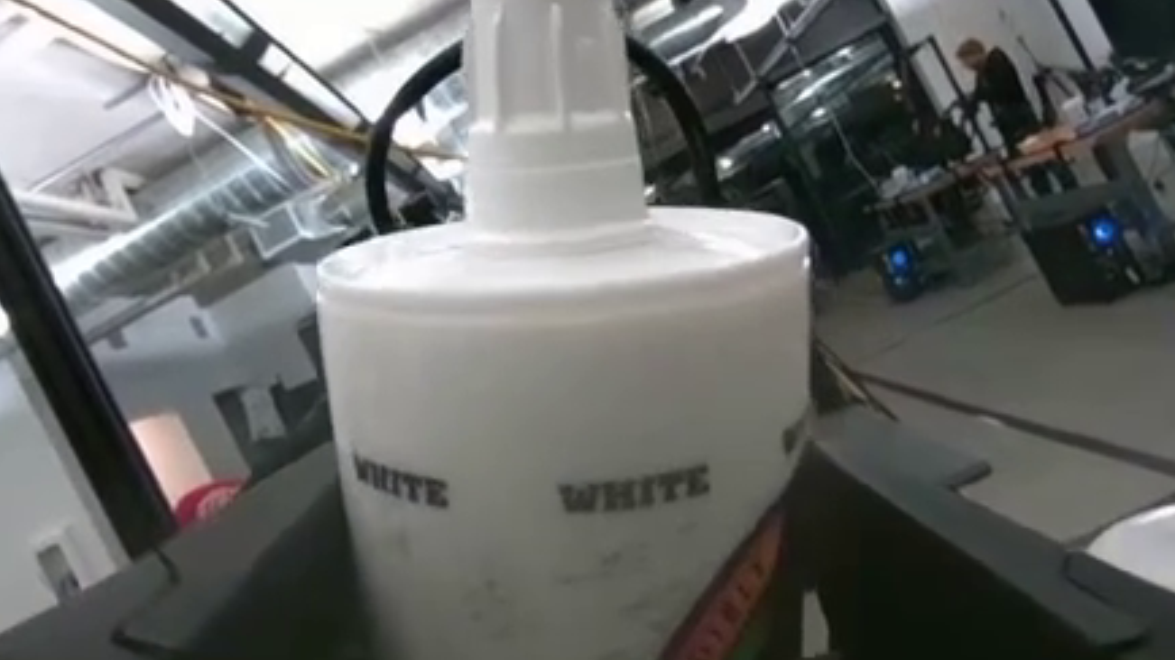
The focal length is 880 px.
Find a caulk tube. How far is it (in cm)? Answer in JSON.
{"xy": [569, 336], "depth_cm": 7.3}
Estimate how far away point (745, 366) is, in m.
0.078
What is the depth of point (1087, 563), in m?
0.072
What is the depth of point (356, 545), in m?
0.091
